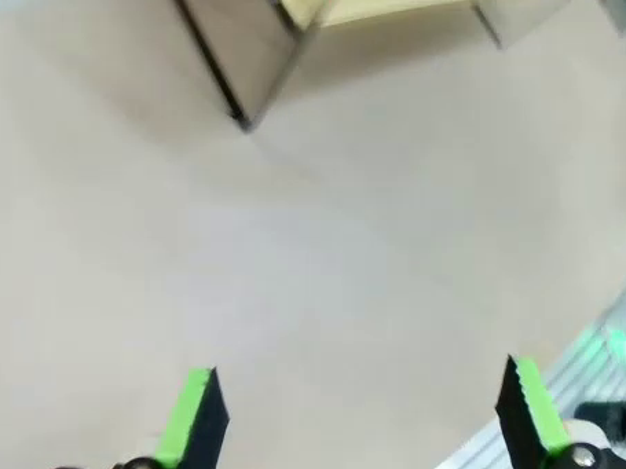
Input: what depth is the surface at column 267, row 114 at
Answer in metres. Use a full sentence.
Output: The surface at column 267, row 114 lies at roughly 0.47 m from the camera.
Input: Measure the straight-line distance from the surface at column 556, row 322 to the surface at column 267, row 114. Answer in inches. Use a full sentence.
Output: The actual distance between the surface at column 556, row 322 and the surface at column 267, row 114 is close to 17 in.
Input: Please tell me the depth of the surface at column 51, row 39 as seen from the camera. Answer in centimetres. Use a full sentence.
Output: The distance between the lens and the surface at column 51, row 39 is 40 cm.
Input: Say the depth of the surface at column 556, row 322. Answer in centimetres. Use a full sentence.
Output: The distance between the lens and the surface at column 556, row 322 is 57 cm.
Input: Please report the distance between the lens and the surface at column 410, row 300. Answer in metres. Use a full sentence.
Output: The distance between the lens and the surface at column 410, row 300 is 0.49 m.
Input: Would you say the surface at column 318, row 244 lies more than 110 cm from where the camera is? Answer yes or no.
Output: no
